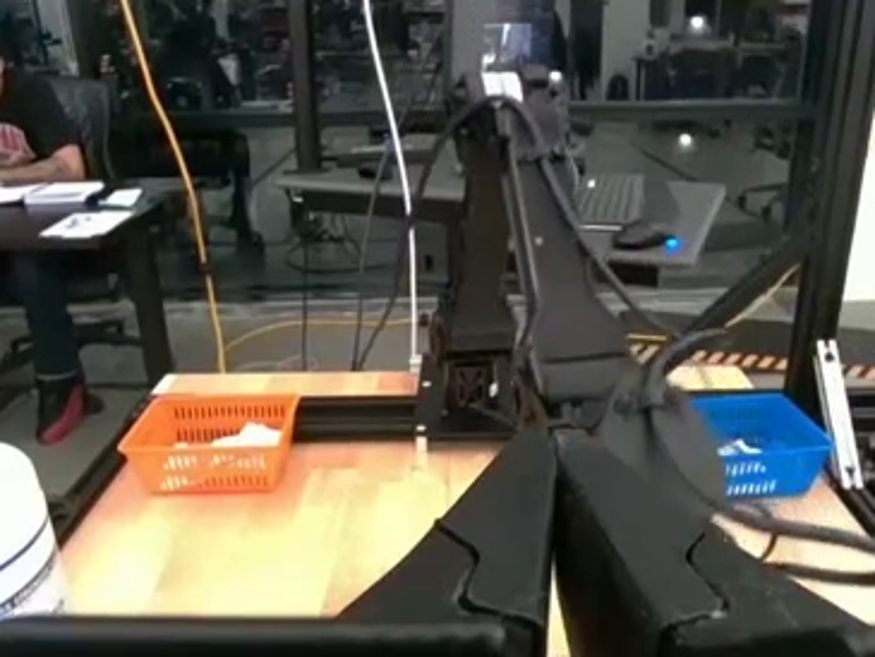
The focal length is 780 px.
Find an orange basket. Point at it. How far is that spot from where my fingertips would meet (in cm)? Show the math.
Where the fingertips would meet: pixel (553, 465), depth ≈ 11.0 cm
Orange basket: pixel (178, 461), depth ≈ 74.6 cm
Ahead = object depth − fingertip depth = 74.6 − 11.0 = 63.6 cm
Right of the fingertips ≈ -30.1 cm
Down from the fingertips ≈ 10.8 cm
Distance = √(ahead² + right² + down²) = √(63.6² + (-30.1)² + 10.8²) = 71.2 cm
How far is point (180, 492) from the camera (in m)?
0.75
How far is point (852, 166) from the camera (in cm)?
73.5
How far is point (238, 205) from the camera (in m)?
3.33
